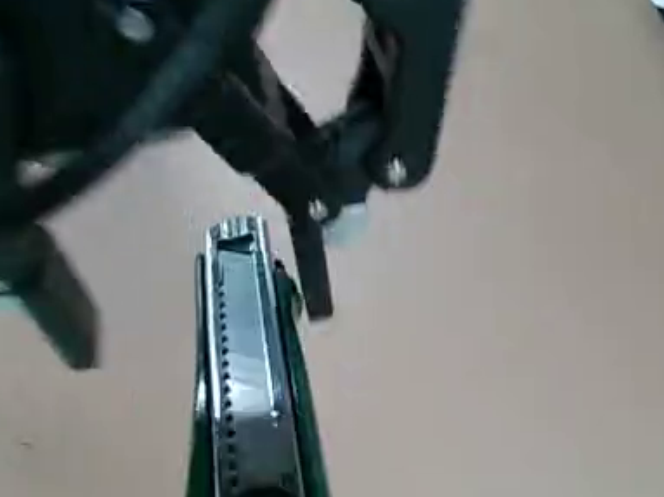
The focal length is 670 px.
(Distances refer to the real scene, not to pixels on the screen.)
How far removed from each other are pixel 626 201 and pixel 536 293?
11.9 centimetres

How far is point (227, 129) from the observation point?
137 mm

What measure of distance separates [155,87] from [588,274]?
0.53 meters

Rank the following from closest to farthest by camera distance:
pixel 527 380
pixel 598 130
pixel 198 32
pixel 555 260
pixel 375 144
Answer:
pixel 198 32, pixel 375 144, pixel 527 380, pixel 555 260, pixel 598 130

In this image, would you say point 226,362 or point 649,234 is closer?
point 226,362

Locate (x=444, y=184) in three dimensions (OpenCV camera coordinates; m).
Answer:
(0.101, -0.057, 0.619)

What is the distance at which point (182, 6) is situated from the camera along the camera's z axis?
11.6cm

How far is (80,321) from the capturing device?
0.17 metres

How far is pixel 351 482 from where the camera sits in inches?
20.84

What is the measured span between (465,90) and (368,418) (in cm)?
32.1

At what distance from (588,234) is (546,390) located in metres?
0.14

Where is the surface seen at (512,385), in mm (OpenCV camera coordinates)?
(148, 114, 552)

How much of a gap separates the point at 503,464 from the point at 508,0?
445 millimetres

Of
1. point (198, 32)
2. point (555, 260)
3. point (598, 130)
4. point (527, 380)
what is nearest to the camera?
point (198, 32)

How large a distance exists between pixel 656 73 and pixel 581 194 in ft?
0.48

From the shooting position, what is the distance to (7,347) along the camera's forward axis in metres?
0.58

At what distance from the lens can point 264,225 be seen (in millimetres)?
195

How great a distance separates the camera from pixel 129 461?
1.782 feet

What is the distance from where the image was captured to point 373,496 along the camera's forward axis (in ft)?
1.72

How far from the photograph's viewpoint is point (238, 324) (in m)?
0.17

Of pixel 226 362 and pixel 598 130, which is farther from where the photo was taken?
pixel 598 130

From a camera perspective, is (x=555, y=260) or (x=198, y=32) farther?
(x=555, y=260)

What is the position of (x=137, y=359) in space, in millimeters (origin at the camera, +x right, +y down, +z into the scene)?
(-170, 97, 575)
